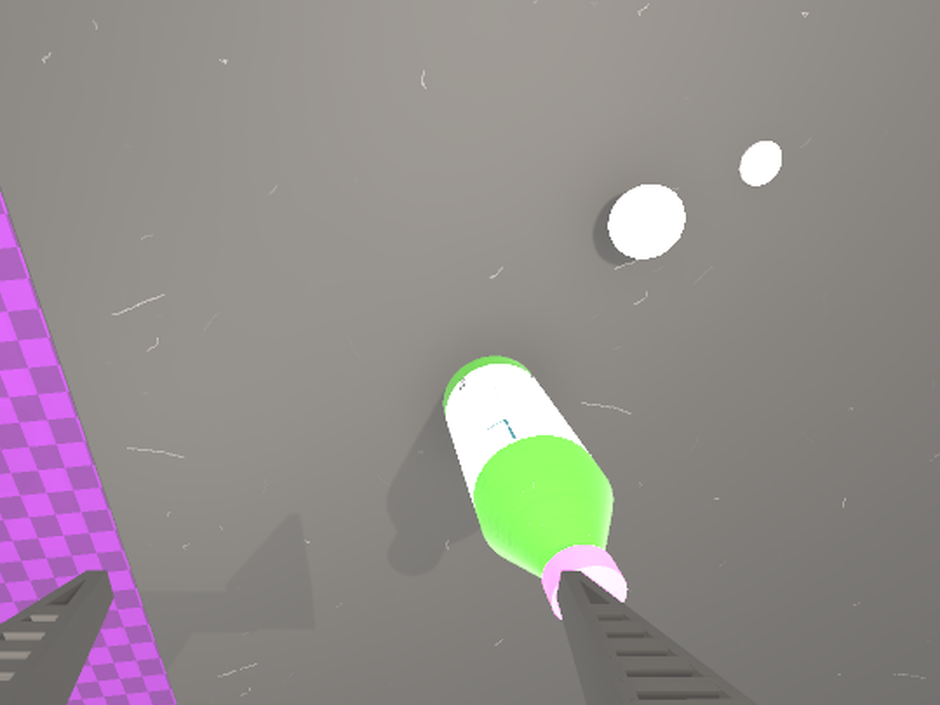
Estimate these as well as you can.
Input: Find the distance between the ball and the camera. Answer in cm.
Output: 32.3 centimeters
Input: How far does the bottle sit from the gripper fingertips (cm)?
Output: 14.4 centimeters
Input: State whether the coin appears left or right of the gripper.
Output: right
